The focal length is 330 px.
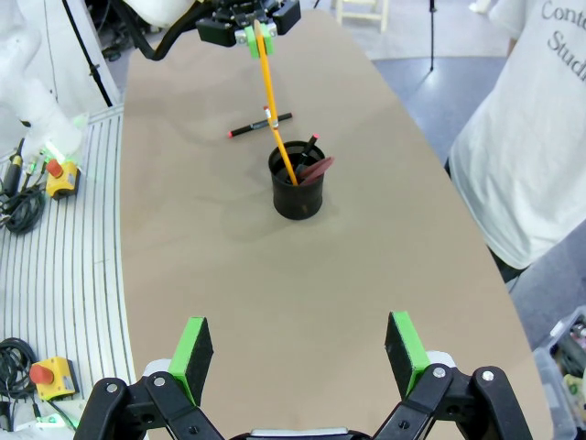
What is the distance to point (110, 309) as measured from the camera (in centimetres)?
60.5

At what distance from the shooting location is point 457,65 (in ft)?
7.295

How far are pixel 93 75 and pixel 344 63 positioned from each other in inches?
33.83

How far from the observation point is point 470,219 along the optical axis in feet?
1.747

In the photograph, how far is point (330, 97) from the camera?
67.0 cm

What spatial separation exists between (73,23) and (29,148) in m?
0.439

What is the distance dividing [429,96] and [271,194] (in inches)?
76.92

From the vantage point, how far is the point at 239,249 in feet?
1.693

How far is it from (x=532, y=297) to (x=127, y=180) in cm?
176.9

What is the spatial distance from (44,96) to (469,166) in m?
1.021

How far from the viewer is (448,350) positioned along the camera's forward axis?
1.418 ft

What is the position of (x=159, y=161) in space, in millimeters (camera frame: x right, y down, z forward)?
(-258, -128, 602)

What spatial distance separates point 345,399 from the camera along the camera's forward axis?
41.0 centimetres

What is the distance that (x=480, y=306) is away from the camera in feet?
1.512

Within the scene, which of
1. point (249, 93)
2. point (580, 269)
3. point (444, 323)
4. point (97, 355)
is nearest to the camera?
point (444, 323)

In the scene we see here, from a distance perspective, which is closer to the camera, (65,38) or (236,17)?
(236,17)

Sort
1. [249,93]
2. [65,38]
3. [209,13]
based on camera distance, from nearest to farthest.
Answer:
[209,13], [249,93], [65,38]

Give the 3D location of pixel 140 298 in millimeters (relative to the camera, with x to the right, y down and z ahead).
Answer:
(-241, 111, 480)

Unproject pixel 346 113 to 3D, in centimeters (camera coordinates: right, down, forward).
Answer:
(10.8, -23.3, 64.8)

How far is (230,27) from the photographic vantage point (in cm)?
34.2

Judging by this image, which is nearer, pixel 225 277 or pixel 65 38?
pixel 225 277

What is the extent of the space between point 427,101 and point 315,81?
1.650 metres
